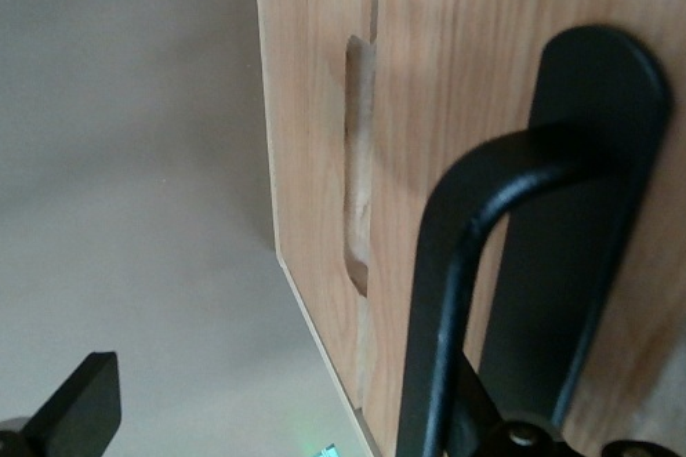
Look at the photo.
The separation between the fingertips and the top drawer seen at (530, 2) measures 116 mm.
